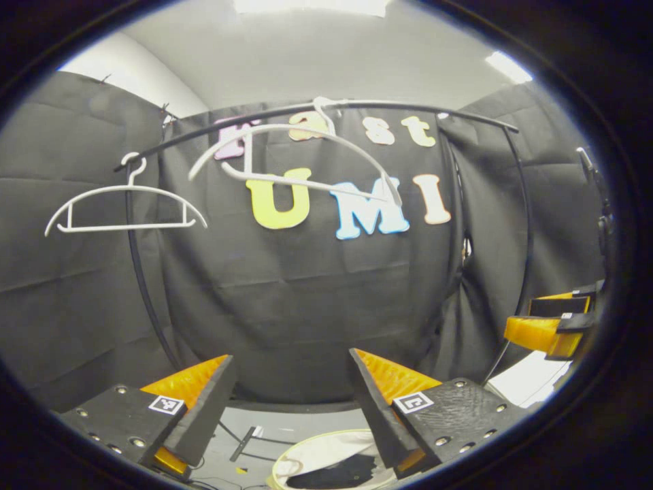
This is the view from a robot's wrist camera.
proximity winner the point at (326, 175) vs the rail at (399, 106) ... the rail at (399, 106)
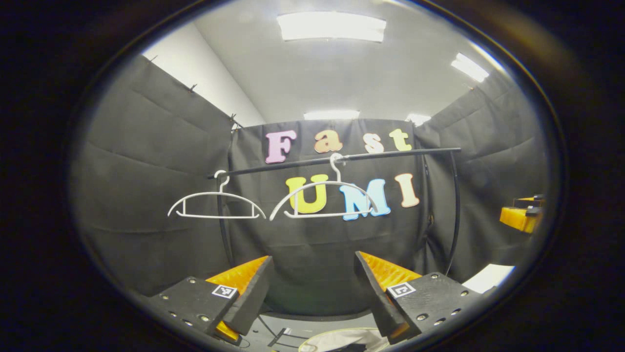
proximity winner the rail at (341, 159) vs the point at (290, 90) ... the rail at (341, 159)
